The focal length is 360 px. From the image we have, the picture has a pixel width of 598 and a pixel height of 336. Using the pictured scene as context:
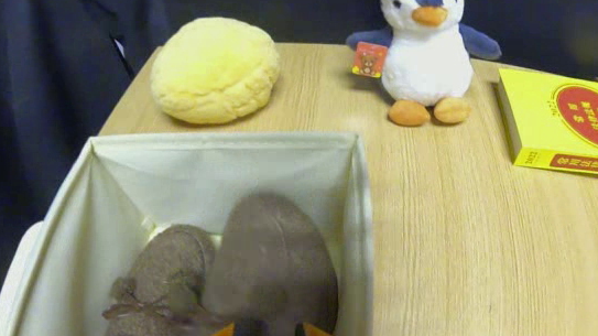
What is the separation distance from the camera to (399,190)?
396 mm

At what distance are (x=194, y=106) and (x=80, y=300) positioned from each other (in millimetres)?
281

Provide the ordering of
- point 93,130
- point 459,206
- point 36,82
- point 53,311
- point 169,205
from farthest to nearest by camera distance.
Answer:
point 93,130 → point 36,82 → point 459,206 → point 169,205 → point 53,311

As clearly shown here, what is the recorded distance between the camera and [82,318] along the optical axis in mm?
218

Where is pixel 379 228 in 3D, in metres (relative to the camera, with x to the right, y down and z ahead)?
(0.085, 0.071, 0.366)

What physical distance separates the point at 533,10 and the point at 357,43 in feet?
1.26

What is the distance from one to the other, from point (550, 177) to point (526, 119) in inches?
3.60

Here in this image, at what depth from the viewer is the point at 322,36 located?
0.68 metres

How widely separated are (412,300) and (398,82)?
0.29 metres

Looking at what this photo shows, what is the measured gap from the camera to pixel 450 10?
1.127ft

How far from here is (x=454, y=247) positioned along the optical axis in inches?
13.59

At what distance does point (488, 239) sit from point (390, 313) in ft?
0.47

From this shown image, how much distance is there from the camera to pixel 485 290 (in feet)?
1.02

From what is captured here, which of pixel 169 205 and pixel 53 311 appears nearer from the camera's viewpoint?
pixel 53 311

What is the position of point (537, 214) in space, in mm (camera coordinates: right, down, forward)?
(287, 58, 361)

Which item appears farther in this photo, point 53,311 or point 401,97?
point 401,97

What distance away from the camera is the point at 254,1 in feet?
2.13

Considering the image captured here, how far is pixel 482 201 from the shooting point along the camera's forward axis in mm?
379

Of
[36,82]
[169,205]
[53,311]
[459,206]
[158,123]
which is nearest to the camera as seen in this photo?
[53,311]

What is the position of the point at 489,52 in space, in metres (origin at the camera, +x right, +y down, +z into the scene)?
(0.239, -0.166, 0.385)

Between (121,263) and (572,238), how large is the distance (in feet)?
1.60

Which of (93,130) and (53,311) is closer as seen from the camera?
(53,311)

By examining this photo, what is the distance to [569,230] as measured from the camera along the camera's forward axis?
0.34 metres
